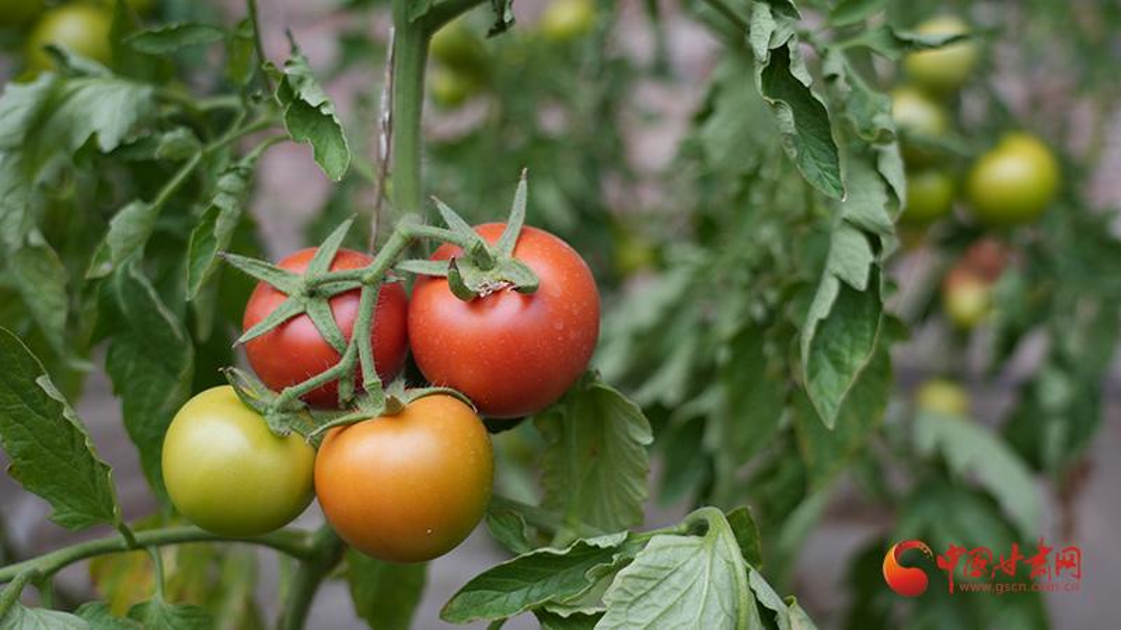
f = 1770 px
Operator: Do you know how wide the green tomato at x=234, y=466 is? Reply in plain English.
Robot: For the green tomato at x=234, y=466, the width is 5.5 centimeters.
Operator: Compare the green leaf at x=146, y=361 with the tomato cluster at x=411, y=445 and say which is bigger. Reply in plain English.
Robot: Of the two objects, the green leaf at x=146, y=361 and the tomato cluster at x=411, y=445, the larger is the tomato cluster.
Operator: Can you estimate how wide the green leaf at x=146, y=361 actually is? Reply in plain English.
Robot: The true width of the green leaf at x=146, y=361 is 3.6 centimeters.
Operator: How wide does the ripening tomato at x=509, y=329 measure? Reply in plain English.
Robot: The width across the ripening tomato at x=509, y=329 works out to 6.8 centimeters.
